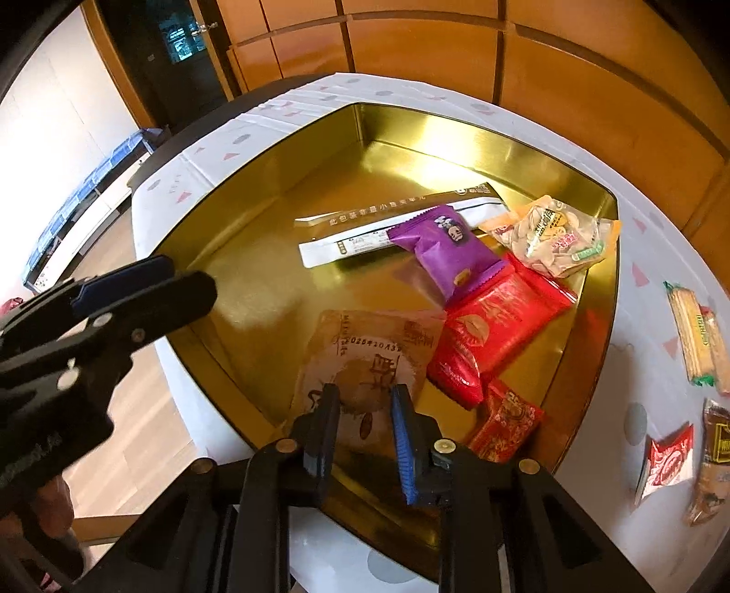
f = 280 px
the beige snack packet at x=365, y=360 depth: 14 cm.
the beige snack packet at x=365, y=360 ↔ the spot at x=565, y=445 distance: 10 cm.
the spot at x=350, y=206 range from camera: 22 cm.
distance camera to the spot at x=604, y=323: 10 cm.
